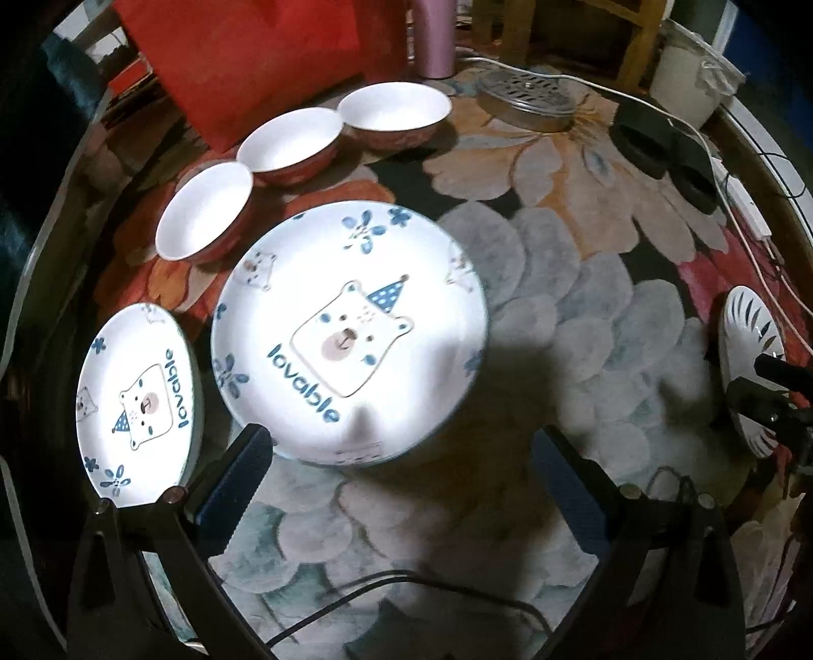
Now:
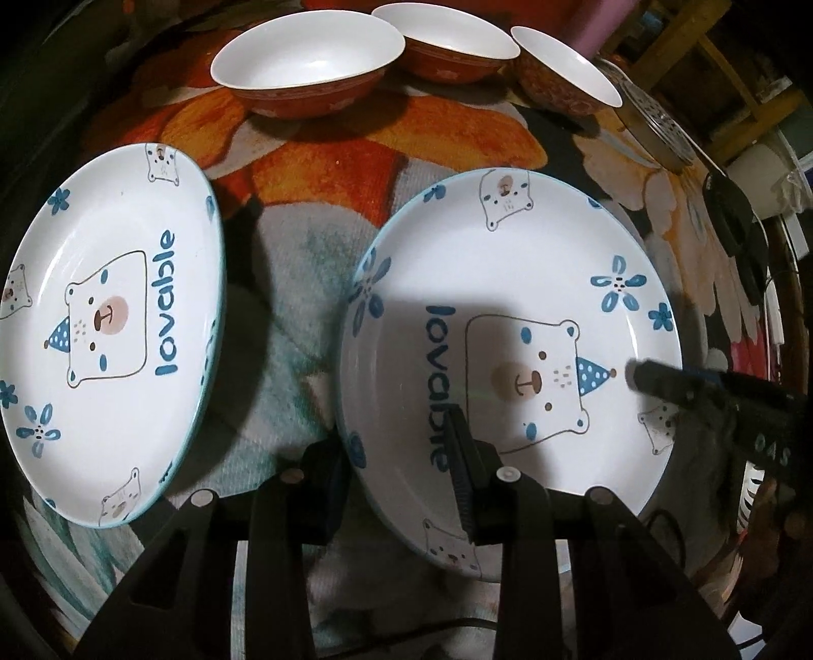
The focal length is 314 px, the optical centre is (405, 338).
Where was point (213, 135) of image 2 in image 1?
[177, 281]
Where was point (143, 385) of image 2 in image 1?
[173, 436]
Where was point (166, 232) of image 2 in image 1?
[168, 350]
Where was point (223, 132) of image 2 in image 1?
[183, 277]
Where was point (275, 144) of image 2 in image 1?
[212, 278]
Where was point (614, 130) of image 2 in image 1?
[476, 129]
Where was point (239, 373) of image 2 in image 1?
[220, 417]
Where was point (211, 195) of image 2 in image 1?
[179, 328]
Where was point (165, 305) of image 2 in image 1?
[176, 390]
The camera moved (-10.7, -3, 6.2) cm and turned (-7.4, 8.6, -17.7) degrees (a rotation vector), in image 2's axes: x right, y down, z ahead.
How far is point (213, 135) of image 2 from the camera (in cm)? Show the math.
Same point in image 1: (177, 281)
Lens distortion: too large to triangulate
Depth by eye ≈ 13.7 cm
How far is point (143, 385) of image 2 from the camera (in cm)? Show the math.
Same point in image 1: (173, 436)
Lens distortion: too large to triangulate
Depth by eye ≈ 10.3 cm
